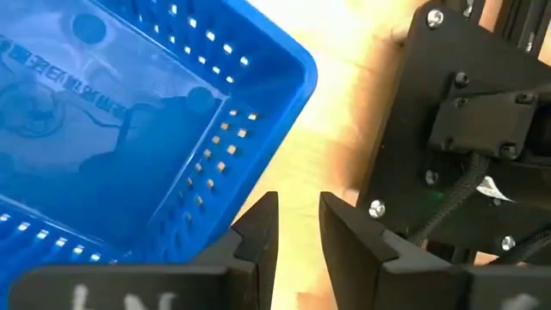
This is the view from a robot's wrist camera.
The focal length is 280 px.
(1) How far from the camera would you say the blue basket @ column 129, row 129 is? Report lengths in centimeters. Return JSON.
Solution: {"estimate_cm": 13.1}
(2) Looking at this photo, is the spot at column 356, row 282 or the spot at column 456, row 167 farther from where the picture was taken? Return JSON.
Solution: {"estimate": "spot at column 456, row 167"}
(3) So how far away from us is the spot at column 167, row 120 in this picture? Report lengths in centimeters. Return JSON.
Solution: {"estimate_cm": 13.5}
